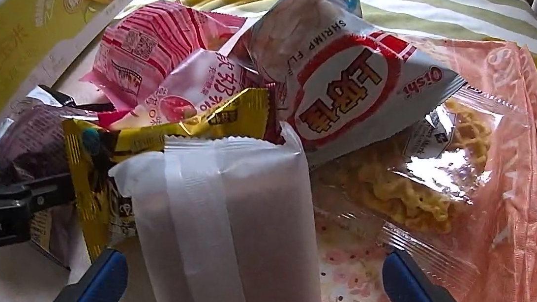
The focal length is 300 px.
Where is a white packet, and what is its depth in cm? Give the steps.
Location: (233, 250)
Opposite edges: (144, 261), (314, 227)
Size in the image = √((314 - 144)² + (261 - 227)²) = 173 px
Physical size ≈ 6.1 cm
Depth = focal length × physical size / size in the image = 300 × 6.1 / 173 = 10.6 cm
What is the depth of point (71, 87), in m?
0.270
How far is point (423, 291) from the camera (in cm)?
7.7
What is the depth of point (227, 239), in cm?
9.7
